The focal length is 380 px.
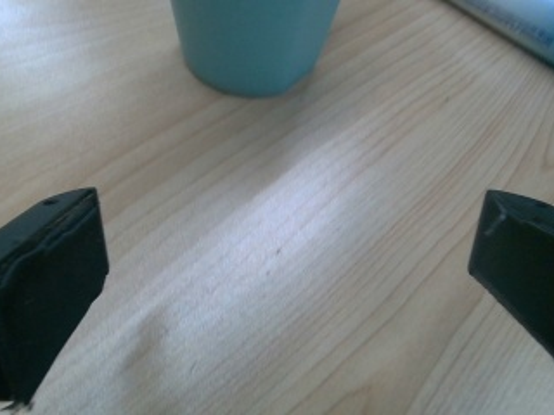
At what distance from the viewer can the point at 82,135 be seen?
0.528 ft

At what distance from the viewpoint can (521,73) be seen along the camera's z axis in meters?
0.222

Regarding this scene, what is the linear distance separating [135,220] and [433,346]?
11.8 centimetres

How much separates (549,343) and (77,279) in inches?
3.45

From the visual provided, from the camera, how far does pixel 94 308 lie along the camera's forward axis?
125 mm

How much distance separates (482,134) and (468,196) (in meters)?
0.043

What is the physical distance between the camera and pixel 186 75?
0.188 m

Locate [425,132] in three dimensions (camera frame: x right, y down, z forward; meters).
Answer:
(0.073, -0.037, 0.187)

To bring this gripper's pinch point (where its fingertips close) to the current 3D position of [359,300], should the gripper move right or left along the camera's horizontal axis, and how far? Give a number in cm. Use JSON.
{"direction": "right", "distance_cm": 2.9}

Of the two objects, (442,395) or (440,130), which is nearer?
(442,395)

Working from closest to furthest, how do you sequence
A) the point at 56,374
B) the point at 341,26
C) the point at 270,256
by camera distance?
the point at 56,374 < the point at 270,256 < the point at 341,26

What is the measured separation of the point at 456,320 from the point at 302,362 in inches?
2.35

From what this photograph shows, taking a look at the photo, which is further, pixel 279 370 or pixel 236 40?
pixel 236 40

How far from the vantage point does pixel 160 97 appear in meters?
0.178

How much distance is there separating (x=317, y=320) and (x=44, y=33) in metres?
0.198

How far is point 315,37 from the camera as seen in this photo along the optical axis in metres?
0.171

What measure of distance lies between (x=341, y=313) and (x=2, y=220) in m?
0.130

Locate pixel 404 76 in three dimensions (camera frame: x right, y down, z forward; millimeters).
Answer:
(69, -71, 207)

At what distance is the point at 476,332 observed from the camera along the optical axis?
0.138 m

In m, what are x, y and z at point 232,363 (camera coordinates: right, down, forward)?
(-0.014, 0.051, 0.122)

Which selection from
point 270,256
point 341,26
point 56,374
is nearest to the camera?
point 56,374

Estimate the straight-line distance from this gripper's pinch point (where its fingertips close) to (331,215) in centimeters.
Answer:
5.3

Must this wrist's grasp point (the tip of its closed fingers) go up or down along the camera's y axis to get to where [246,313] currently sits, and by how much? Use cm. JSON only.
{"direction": "down", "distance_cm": 4.2}

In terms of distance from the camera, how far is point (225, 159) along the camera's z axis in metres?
0.164

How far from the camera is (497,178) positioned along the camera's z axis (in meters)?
0.177

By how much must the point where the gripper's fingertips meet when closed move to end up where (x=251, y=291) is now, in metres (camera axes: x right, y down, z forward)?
(-0.010, 0.035, 0.027)
